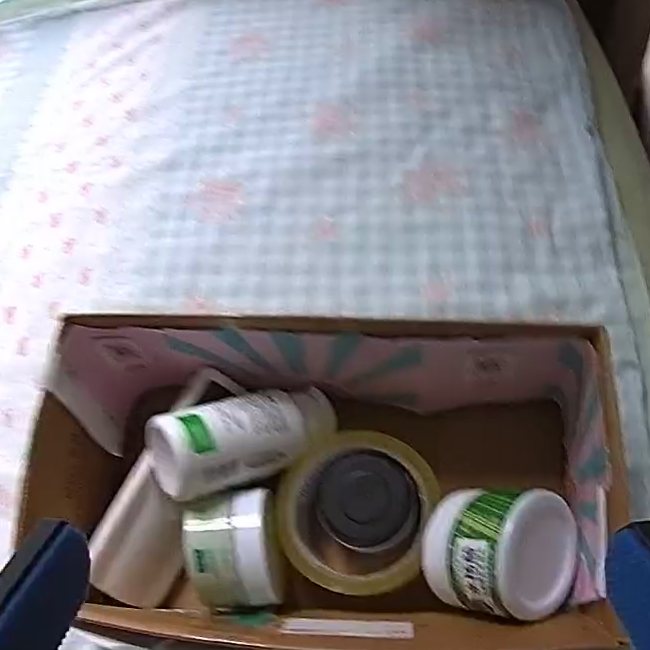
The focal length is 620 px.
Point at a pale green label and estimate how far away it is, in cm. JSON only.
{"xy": [472, 546], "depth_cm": 29.3}
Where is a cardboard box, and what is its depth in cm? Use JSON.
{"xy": [494, 402], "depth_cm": 39.0}
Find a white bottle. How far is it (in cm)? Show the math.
Position in the image: (227, 443)
Edges: (232, 397), (252, 480)
Apparent span = √((252 - 232)² + (480 - 397)²) = 85 px
Real span ≈ 4.8 cm
Distance = focal length · real span / apparent span = 620 · 4.8 / 85 = 35.0 cm
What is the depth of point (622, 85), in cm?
76.1
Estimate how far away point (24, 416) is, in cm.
42.8
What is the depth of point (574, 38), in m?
0.534
